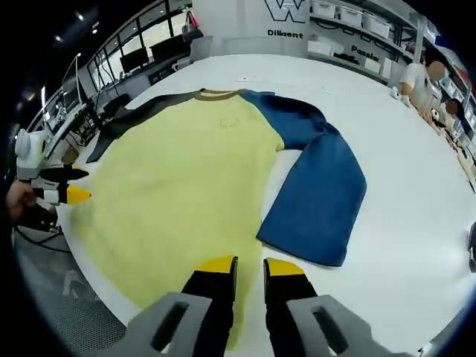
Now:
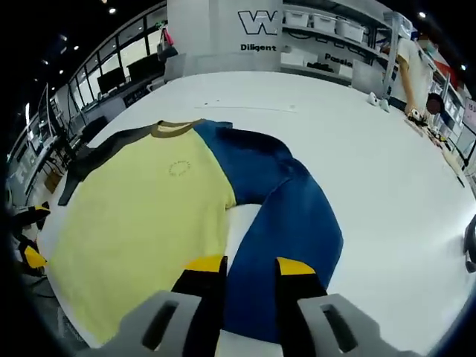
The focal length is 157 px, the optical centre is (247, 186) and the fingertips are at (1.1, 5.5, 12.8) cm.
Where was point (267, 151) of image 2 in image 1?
[306, 115]
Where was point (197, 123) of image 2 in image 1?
[241, 91]
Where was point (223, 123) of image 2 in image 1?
[266, 92]
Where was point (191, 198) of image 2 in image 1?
[243, 143]
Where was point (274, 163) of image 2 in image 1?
[311, 124]
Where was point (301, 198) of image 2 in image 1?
[334, 149]
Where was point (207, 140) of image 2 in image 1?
[254, 103]
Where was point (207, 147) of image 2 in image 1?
[255, 108]
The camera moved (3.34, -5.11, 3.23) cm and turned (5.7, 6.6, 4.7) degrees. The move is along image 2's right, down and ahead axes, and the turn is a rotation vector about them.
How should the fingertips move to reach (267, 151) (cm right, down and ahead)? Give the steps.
In image 1: (306, 115)
Lens distortion: too large to triangulate
Depth by eye ≈ 21.7 cm
Right of the camera = (x - centre x) · depth / focal length = (267 - 247) · 21.7 / 157 = 2.8 cm
Down from the camera = (y - centre y) · depth / focal length = (151 - 186) · 21.7 / 157 = -4.8 cm
From the fingertips = (right, down, depth) - fingertips = (2.8, -4.8, 21.7) - (1.1, 5.5, 12.8) = (1.7, -10.3, 8.9) cm
If I closed now, would that point be between the fingertips? no
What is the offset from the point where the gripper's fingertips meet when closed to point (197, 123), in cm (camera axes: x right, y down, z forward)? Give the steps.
In image 1: (241, 91)
Lens distortion: too large to triangulate
Depth by eye ≈ 28.0 cm
Right of the camera ≈ -9.7 cm
Down from the camera ≈ -12.2 cm
From the fingertips = (right, down, depth) - fingertips = (-9.7, -12.2, 28.0) - (1.1, 5.5, 12.8) = (-10.8, -17.7, 15.2) cm
If I closed now, would that point be between the fingertips? no
